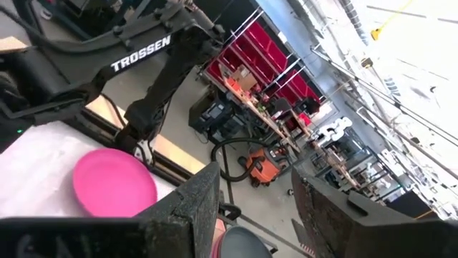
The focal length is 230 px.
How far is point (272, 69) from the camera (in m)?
4.083
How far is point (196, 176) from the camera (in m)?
0.088
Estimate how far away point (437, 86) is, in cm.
349.5
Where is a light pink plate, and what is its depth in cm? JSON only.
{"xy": [113, 183], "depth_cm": 51.2}
